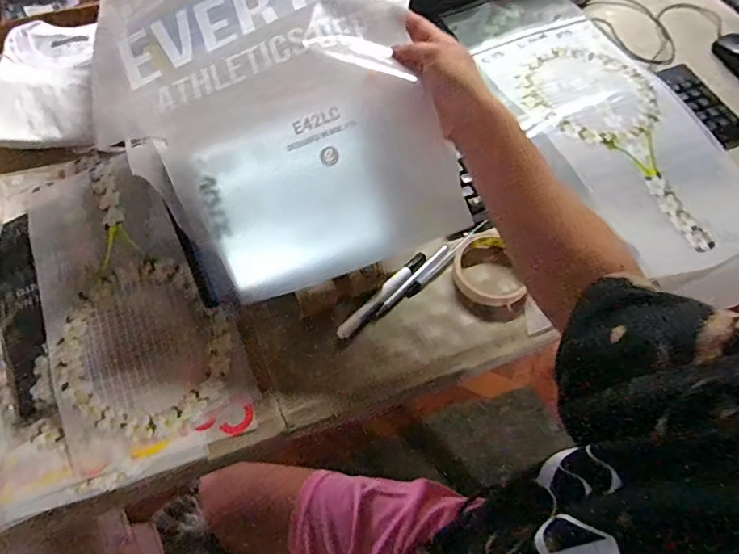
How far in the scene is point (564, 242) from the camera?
1.454ft

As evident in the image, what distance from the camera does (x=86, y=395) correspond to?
47.9 centimetres

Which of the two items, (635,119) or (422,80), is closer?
(422,80)

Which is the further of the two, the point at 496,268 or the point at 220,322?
the point at 496,268

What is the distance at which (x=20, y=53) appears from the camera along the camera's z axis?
74.3 cm

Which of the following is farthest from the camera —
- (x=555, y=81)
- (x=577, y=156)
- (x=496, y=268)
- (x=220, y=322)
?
(x=555, y=81)

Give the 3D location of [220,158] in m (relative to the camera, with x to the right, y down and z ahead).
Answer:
(-0.148, -0.117, 0.476)

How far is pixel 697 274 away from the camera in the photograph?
2.054 ft

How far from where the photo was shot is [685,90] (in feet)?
2.46

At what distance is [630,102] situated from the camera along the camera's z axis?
2.369ft

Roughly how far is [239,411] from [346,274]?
181 millimetres

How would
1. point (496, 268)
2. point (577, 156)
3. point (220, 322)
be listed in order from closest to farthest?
point (220, 322)
point (496, 268)
point (577, 156)

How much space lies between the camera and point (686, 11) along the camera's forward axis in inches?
34.84

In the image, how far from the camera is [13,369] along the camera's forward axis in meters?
0.50

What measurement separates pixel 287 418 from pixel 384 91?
13.43 inches

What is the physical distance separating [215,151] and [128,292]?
0.20 meters

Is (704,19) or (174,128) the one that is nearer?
(174,128)

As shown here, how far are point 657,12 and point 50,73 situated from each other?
1.00 m

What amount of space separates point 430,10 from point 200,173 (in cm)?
57.0

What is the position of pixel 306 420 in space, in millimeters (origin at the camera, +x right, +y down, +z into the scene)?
(-65, 147, 502)

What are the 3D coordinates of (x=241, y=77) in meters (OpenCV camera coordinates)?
(-0.132, -0.204, 0.495)

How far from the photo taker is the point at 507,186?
458 millimetres

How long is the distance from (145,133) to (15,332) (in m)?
0.27
